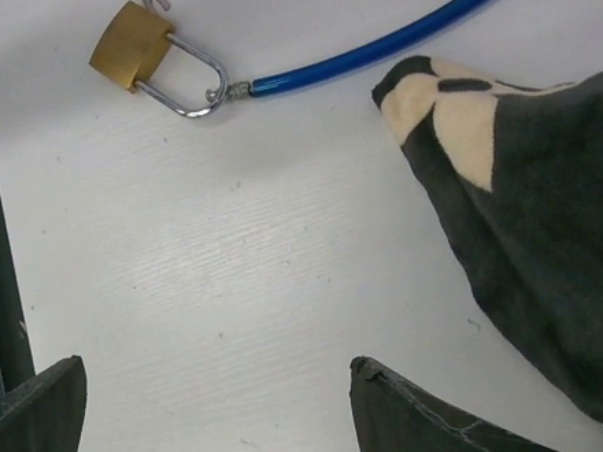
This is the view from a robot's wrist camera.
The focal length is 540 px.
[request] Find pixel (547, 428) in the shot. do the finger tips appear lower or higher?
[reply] Higher
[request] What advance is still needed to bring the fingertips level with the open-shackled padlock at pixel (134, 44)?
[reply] About 12.3 in
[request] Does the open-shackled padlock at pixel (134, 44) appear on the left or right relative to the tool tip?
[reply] Left
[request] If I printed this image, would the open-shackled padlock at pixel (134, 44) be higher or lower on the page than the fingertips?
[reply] Higher
